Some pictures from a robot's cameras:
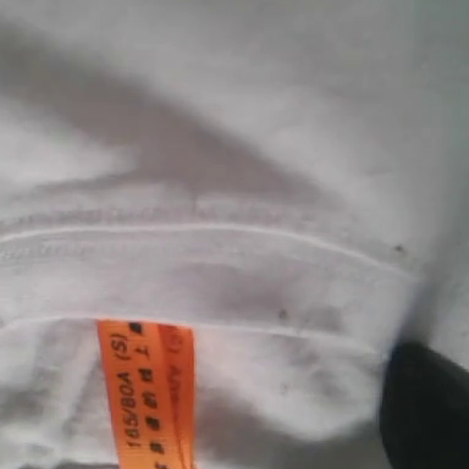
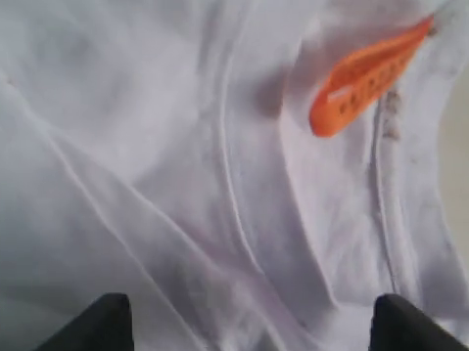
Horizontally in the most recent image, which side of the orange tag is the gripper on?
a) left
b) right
a) left
